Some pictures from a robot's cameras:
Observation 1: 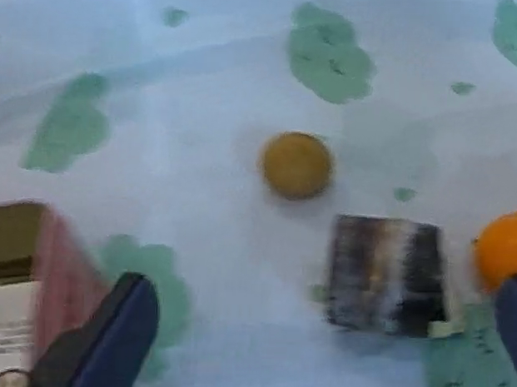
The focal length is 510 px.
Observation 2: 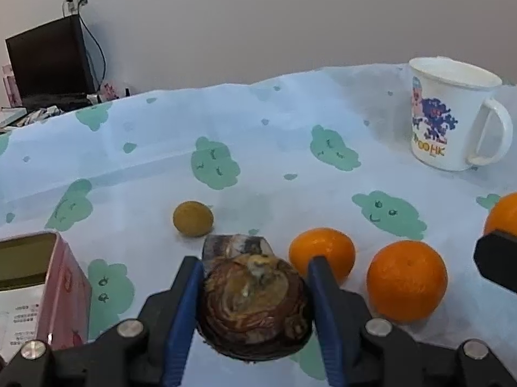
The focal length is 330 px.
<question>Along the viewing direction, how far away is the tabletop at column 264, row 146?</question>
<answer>Roughly 33.4 cm from the viewpoint.</answer>
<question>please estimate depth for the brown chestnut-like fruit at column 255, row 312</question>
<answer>I'd say 9.4 cm.</answer>
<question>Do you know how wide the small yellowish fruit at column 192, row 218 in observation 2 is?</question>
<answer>Just about 3.0 cm.</answer>
